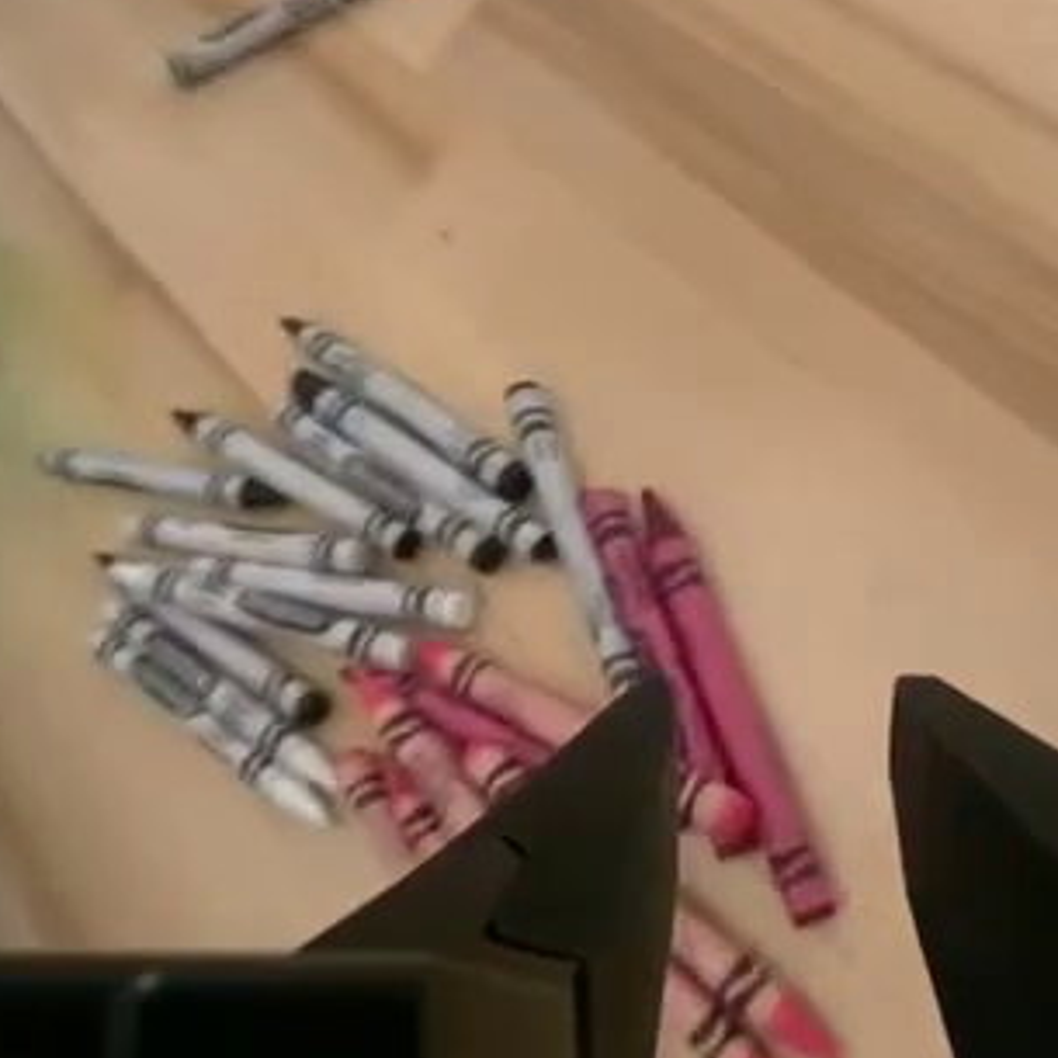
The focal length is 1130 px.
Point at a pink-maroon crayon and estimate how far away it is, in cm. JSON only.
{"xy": [809, 893], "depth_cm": 20.4}
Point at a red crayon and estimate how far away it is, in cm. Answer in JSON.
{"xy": [716, 809], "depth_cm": 20.7}
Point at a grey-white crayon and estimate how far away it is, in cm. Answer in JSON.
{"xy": [345, 365], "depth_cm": 27.8}
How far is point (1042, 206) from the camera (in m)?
0.222
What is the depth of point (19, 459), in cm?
33.2
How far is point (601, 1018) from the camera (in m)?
0.061
